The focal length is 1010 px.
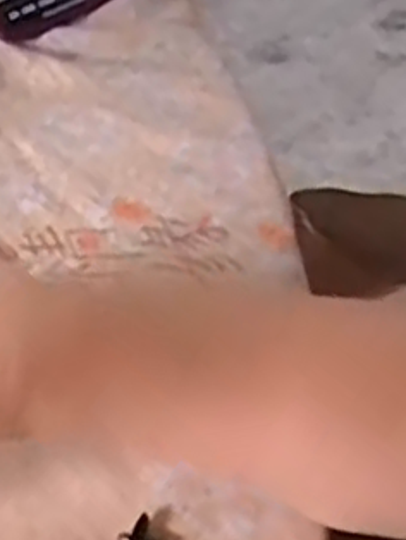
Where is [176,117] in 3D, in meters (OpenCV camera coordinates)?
(-0.012, -0.068, 0.448)

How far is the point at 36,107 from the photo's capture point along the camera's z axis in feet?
1.504

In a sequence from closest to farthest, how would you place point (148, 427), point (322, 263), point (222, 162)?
point (148, 427) → point (222, 162) → point (322, 263)

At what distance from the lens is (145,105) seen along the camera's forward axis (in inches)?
17.94

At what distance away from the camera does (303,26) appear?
142.3 centimetres

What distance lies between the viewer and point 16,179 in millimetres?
434

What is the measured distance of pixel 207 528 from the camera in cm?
33.7

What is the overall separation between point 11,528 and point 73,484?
0.024 metres

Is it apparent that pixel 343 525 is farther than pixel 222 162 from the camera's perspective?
No

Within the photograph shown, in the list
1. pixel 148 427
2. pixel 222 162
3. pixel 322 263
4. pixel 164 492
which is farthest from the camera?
pixel 322 263

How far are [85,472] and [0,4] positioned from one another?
0.240m

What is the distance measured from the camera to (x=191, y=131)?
1.451ft

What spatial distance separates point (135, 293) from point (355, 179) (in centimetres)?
103.8

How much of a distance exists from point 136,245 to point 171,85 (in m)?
0.089

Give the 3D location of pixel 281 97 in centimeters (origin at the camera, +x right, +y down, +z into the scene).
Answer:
(11.3, -24.9, 143.7)

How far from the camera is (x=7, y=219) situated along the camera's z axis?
42.0 centimetres

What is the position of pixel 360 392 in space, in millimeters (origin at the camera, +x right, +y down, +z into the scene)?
(50, 39, 318)

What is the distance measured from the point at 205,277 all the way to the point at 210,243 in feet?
0.056

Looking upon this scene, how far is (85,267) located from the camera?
405 millimetres

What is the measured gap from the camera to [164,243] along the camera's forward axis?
0.411 metres

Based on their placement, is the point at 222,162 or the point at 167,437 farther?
the point at 222,162

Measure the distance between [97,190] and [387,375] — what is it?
0.162 m

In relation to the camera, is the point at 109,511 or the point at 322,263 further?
the point at 322,263
